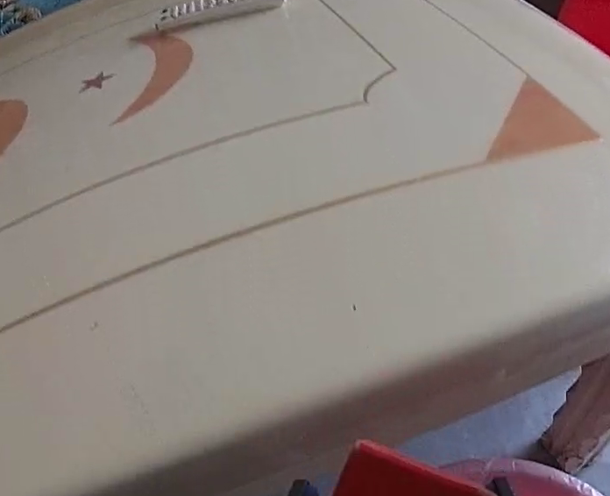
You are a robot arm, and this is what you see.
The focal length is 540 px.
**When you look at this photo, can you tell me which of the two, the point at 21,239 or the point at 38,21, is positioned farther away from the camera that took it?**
the point at 38,21

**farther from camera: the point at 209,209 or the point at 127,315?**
the point at 209,209

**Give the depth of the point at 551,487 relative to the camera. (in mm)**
357 millimetres

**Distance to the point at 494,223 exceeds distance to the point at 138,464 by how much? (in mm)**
72 millimetres

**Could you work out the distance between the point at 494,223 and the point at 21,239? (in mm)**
304 millimetres

